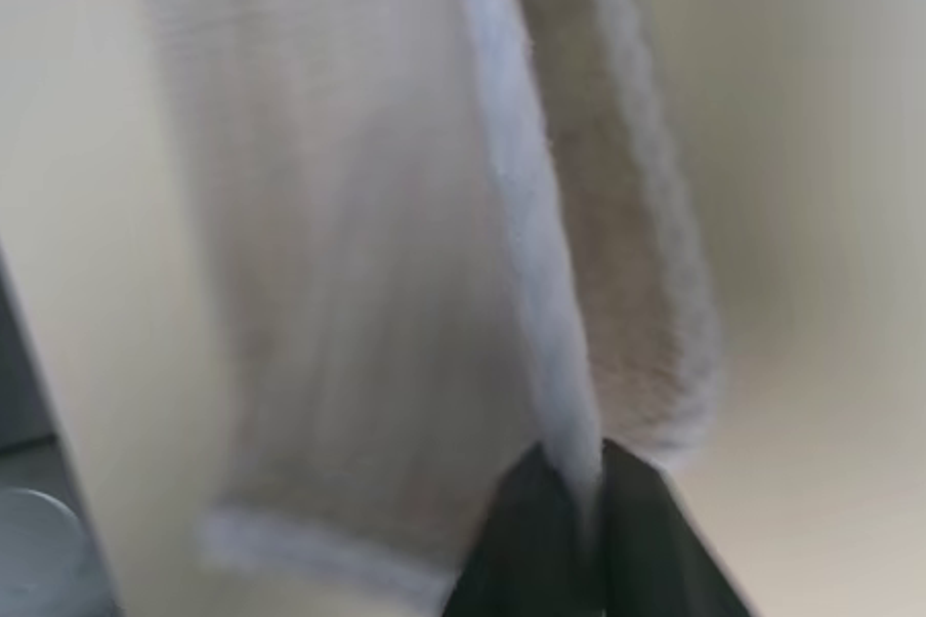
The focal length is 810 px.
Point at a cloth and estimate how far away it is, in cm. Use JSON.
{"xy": [441, 193], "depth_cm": 18.8}
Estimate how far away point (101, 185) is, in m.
0.196
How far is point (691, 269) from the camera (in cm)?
17.9
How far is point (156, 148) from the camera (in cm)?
19.3
